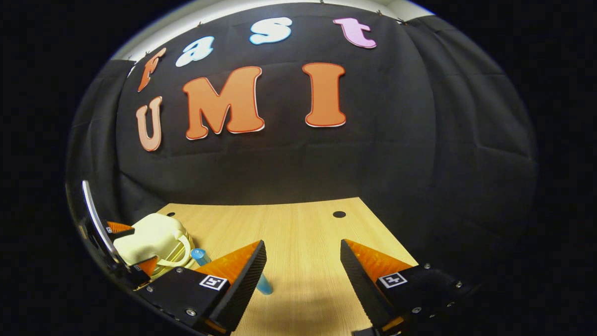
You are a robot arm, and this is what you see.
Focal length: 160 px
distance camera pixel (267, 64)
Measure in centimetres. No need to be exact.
49

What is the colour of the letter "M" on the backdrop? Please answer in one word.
Orange

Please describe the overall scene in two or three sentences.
A wide-angle camera looks past two gripper fingers, each bearing a small black-and-white marker, towards a light wooden table. A pale, rounded object with a handle and a blue object are visible towards the left of the table. Behind the table hangs a black cloth with large letters reading "Fast UMI".

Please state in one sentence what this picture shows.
The picture shows a fisheye view of a gripper's fingers over a light wooden table, with decorative letters mounted on a dark cloth backdrop behind it.

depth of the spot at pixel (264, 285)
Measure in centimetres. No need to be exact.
24

